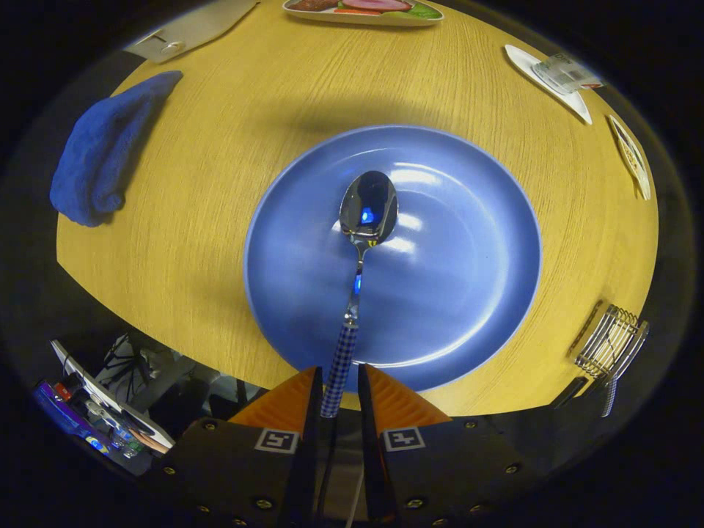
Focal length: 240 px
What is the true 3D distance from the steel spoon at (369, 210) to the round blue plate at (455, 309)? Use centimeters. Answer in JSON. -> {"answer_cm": 10.8}
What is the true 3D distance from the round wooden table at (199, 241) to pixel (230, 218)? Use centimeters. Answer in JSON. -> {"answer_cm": 3.8}
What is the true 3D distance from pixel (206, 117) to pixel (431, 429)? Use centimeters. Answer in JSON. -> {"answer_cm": 28.0}
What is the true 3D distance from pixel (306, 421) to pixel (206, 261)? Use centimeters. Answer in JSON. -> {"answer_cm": 15.7}
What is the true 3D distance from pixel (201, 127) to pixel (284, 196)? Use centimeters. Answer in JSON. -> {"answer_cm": 12.6}
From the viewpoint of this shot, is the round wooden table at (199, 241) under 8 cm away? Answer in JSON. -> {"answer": false}
